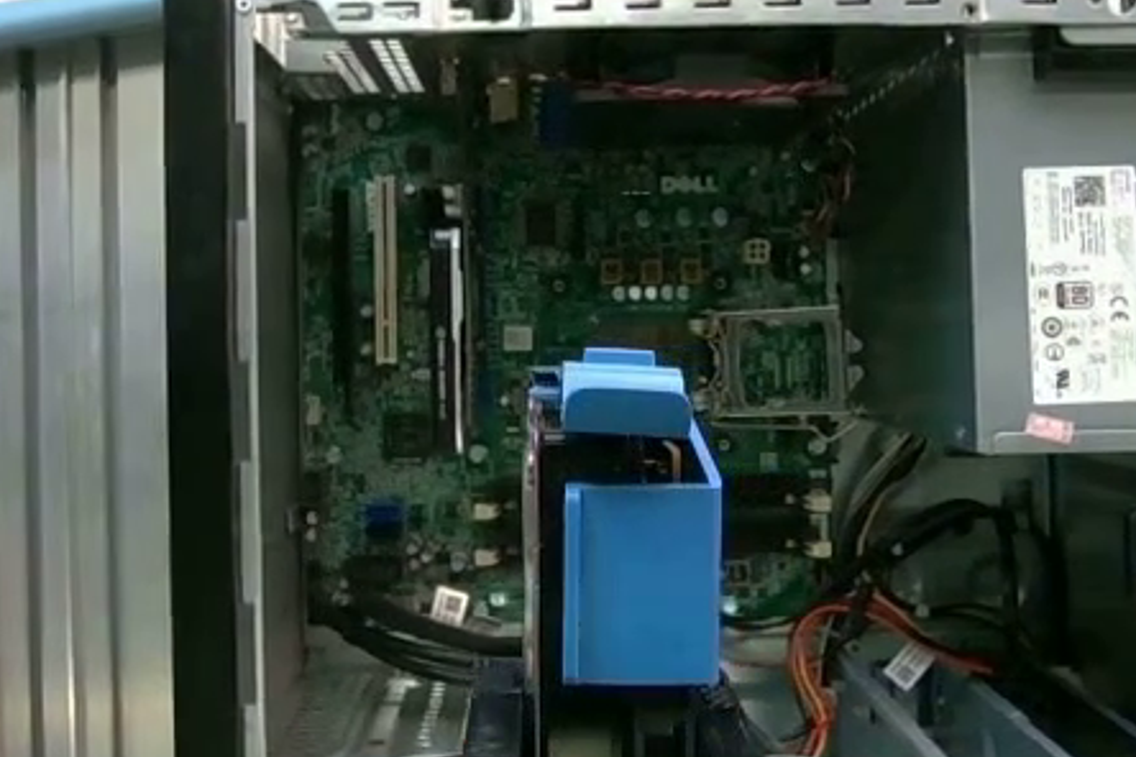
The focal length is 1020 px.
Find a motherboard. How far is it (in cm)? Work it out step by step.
Pixel: (502, 226)
Edges: (303, 354), (845, 346)
Size in the image = √((845 - 303)² + (354 - 346)²) = 542 px
Actual size ≈ 24.6 cm
Distance from the camera = focal length · actual size / size in the image = 1020 · 24.6 / 542 = 46.3 cm
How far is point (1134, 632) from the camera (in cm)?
39.7
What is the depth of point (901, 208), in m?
0.39
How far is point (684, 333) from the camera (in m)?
0.47
